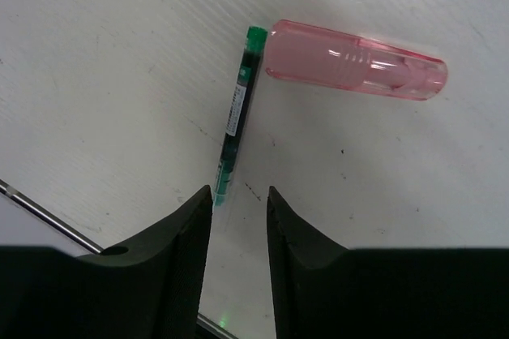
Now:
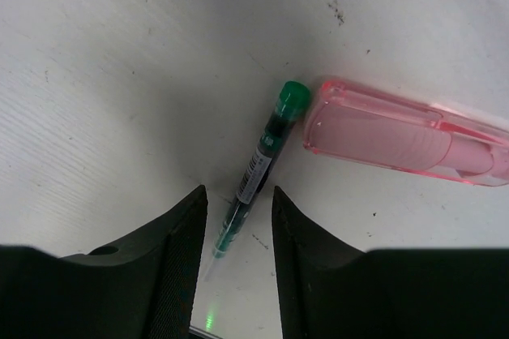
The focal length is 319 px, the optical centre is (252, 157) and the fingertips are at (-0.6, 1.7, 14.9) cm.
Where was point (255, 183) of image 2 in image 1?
[237, 113]
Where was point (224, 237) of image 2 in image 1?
[220, 178]
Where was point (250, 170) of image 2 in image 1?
[233, 102]
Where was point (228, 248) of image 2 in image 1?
[225, 191]
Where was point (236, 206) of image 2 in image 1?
[226, 143]
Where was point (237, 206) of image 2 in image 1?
[226, 142]
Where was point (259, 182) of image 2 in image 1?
[240, 111]
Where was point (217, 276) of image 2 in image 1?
[219, 232]
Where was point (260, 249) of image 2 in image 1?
[254, 201]
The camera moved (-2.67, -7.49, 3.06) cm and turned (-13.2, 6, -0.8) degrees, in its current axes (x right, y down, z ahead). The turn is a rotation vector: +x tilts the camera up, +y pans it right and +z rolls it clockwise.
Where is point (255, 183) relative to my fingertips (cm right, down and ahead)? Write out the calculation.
Same point in image 1: (237, 113)
Lens distortion: small
Corrected for the turn = (237, 113) rotated by (13.2, -6, 0.8) degrees = (202, 33)
Disparity in y = 33 − 183 = -150 px
Pixels from centre = 33 − 157 = -124 px
Depth = (focal length × move down − pixels from centre × move ahead) / disparity = (319 × (-7.49) − (-124) × 3.06) / (-150) = (-2389.31 − (-379.44)) / (-150) = -2009.87 / (-150) = 13.4 cm
Right of the camera = (x − centre x) × depth / focal length = (255 − 252) × 13.4 / 319 = 0.1 cm
Down from the camera = (y − centre y) × depth / focal length = (183 − 157) × 13.4 / 319 = 1.1 cm
Offset = (right, down, depth) − fingertips = (0.1, 1.1, 13.4) − (-0.6, 1.7, 14.9) = (0.7, -0.6, -1.5) cm
Between the fingers? maybe
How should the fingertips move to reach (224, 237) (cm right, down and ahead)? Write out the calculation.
Same point in image 1: (220, 178)
Lens distortion: small
Corrected for the turn = (220, 178) rotated by (13.2, -6, 0.8) degrees = (185, 103)
Disparity in y = 103 − 237 = -134 px
Pixels from centre = 103 − 157 = -54 px
Depth = (focal length × move down − pixels from centre × move ahead) / disparity = (319 × (-7.49) − (-54) × 3.06) / (-134) = (-2389.31 − (-165.24)) / (-134) = -2224.07 / (-134) = 16.6 cm
Right of the camera = (x − centre x) × depth / focal length = (224 − 252) × 16.6 / 319 = -1.5 cm
Down from the camera = (y − centre y) × depth / focal length = (237 − 157) × 16.6 / 319 = 4.2 cm
Offset = (right, down, depth) − fingertips = (-1.5, 4.2, 16.6) − (-0.6, 1.7, 14.9) = (-0.9, 2.5, 1.7) cm
Between the fingers? no
